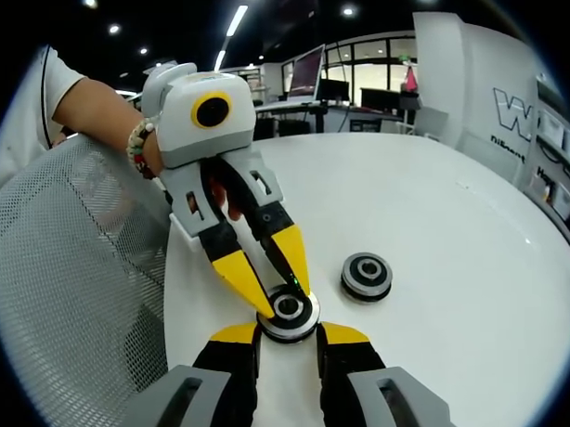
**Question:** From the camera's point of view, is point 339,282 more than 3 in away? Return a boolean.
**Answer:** true

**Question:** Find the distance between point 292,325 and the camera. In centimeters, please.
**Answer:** The depth is 10.5 cm.

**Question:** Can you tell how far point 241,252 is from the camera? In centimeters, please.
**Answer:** 11.3 cm.

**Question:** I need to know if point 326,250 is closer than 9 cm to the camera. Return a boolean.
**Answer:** false

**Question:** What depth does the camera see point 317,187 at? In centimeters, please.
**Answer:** Looks like 29.0 cm.

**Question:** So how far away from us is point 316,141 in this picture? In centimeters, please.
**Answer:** That's 54.8 cm.

